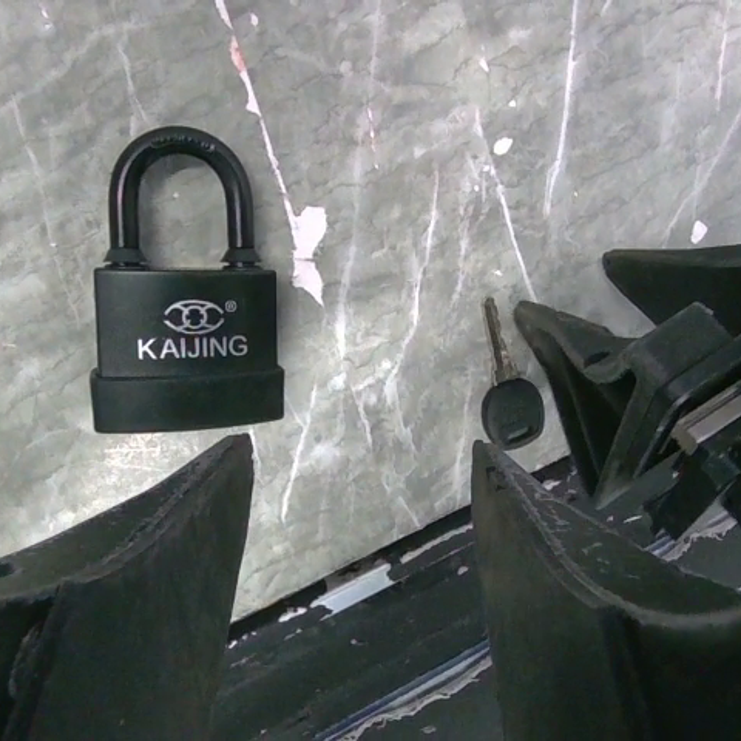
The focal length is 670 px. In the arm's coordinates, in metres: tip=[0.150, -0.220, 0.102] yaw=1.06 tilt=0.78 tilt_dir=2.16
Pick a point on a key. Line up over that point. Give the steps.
Key: at (511, 402)
Going straight down, the gripper lands at: (282, 389)
Error right in the picture ≈ 0.100 m
Error up in the picture ≈ -0.019 m
Picture right, in the arm's axes = (cos(yaw), sin(yaw)) = (cos(1.06), sin(1.06)) = (0.489, 0.872)
Picture up, in the arm's axes = (-sin(yaw), cos(yaw)) = (-0.872, 0.489)
Move = error right · picture right + error up · picture up = 0.100 · (0.489, 0.872) + (-0.019) · (-0.872, 0.489) = (0.065, 0.078) m
New position = tip + move = (0.150, -0.220) + (0.065, 0.078) = (0.215, -0.142) m
Distance to move = √(0.065² + 0.078²) = 0.102 m
Already lined up (within 0.02 m)? 0.102 ≥ 0.02, so no
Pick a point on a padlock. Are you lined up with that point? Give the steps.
Padlock: at (187, 374)
Going straight down, the gripper lands at: (282, 389)
Error right in the picture ≈ -0.028 m
Error up in the picture ≈ 0.007 m
Picture right, in the arm's axes = (cos(yaw), sin(yaw)) = (cos(1.06), sin(1.06)) = (0.489, 0.872)
Picture up, in the arm's axes = (-sin(yaw), cos(yaw)) = (-0.872, 0.489)
Move = error right · picture right + error up · picture up = -0.028 · (0.489, 0.872) + 0.007 · (-0.872, 0.489) = (-0.020, -0.021) m
New position = tip + move = (0.150, -0.220) + (-0.020, -0.021) = (0.130, -0.241) m
Distance to move = √((-0.020)² + (-0.021)²) = 0.029 m
Lined up (within 0.02 m)? 0.029 ≥ 0.02, so no
